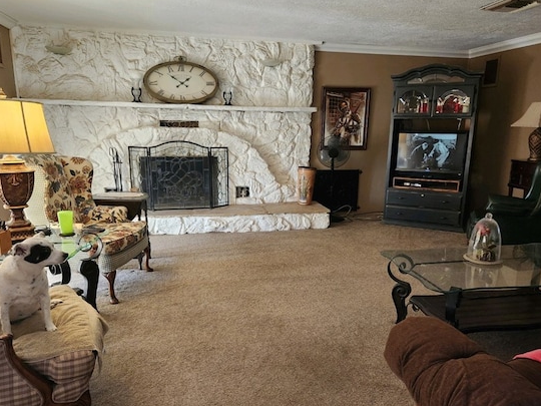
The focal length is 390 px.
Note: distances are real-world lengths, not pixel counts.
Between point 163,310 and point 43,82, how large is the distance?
3.41m

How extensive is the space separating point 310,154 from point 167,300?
3133mm

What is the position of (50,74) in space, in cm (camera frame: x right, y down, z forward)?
(-251, -146, 456)

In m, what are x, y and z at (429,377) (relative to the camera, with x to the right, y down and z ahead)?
(0.39, 0.43, 0.94)

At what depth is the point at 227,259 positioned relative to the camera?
363 cm

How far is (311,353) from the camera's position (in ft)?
6.93

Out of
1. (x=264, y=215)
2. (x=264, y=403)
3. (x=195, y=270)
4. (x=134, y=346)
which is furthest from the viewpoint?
(x=264, y=215)

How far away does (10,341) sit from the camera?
131 cm

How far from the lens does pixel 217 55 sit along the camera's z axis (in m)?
4.84

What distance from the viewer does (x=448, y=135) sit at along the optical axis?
4.69 metres

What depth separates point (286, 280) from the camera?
10.3 ft

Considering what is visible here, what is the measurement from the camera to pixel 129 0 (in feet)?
11.2

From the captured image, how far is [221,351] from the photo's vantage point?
213cm

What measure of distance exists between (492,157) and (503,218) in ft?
6.25

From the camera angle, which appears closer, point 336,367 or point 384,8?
point 336,367

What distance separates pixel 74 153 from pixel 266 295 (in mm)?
3208

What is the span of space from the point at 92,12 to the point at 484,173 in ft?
16.4

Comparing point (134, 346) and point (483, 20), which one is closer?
point (134, 346)

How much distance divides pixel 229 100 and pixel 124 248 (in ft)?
8.85

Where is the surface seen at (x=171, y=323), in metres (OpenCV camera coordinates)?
(-0.62, 0.76, 2.44)

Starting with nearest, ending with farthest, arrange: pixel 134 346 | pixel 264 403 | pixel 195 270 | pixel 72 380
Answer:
pixel 72 380
pixel 264 403
pixel 134 346
pixel 195 270

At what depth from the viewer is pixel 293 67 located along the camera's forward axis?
16.4 ft

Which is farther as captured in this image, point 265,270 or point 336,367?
point 265,270
